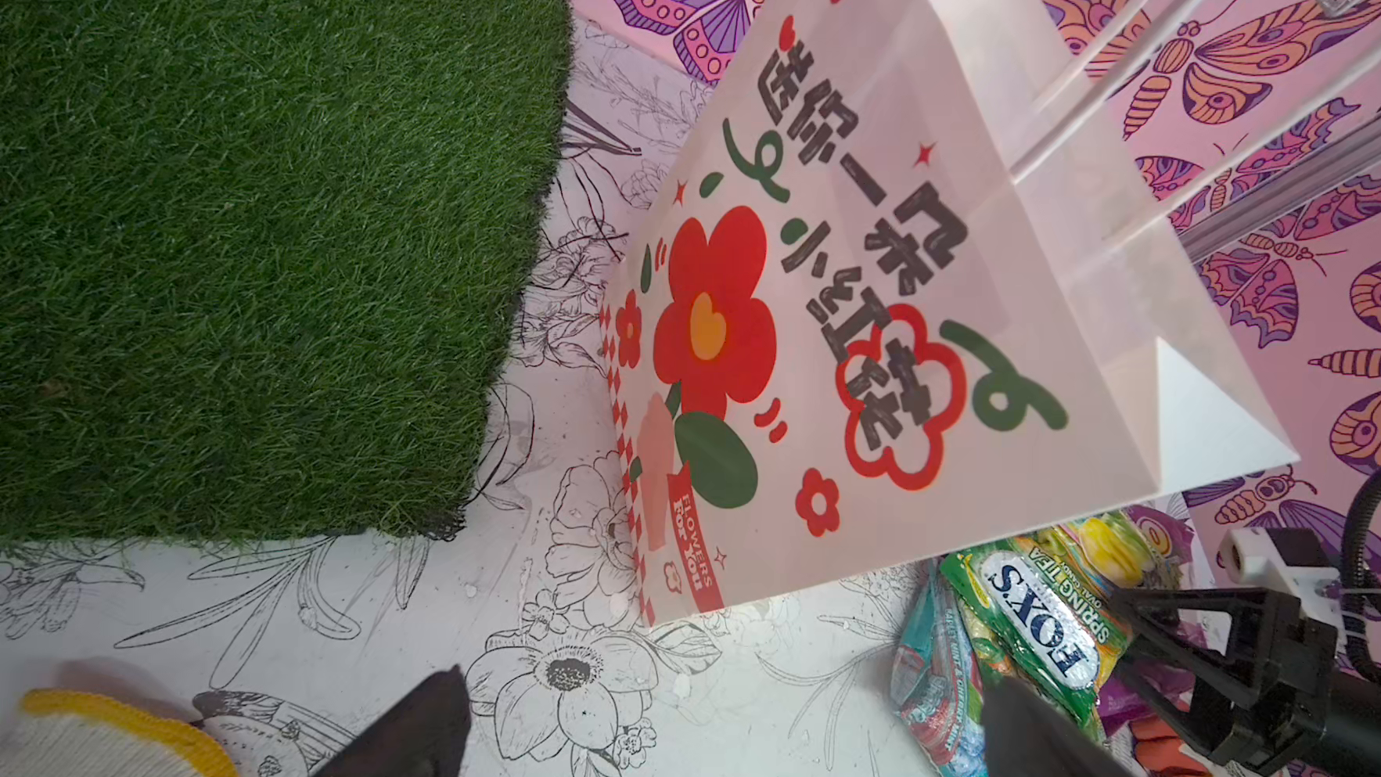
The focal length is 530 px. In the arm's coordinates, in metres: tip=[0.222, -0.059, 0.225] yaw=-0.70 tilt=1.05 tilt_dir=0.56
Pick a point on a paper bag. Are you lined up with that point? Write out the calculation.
Paper bag: at (904, 375)
Where the gripper would land if lowered vertically: (522, 712)
Gap right in the picture ~ 0.058 m
Gap up in the picture ~ 0.080 m
Picture right, in the arm's axes = (cos(yaw), sin(yaw)) = (cos(-0.70), sin(-0.70)) = (0.765, -0.644)
Picture up, in the arm's axes = (-sin(yaw), cos(yaw)) = (0.644, 0.765)
Move = gap right * picture right + gap up * picture up = 0.058 * (0.765, -0.644) + 0.080 * (0.644, 0.765) = (0.096, 0.024) m
Target = tip + move = (0.222, -0.059) + (0.096, 0.024) = (0.318, -0.035) m
Length of the move = sqrt(0.096**2 + 0.024**2) = 0.099 m
Lined up (within 0.02 m)? 0.099 >= 0.02, so no
